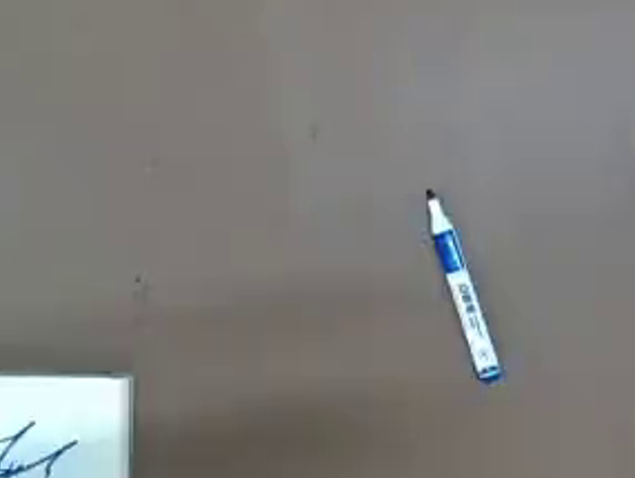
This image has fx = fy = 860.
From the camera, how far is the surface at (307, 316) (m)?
0.600
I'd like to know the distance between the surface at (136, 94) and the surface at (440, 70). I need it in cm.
20.7
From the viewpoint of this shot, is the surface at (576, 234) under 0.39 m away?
no
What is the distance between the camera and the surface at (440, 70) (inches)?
22.8
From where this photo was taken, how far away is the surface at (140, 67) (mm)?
606
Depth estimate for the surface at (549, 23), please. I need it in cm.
56.9
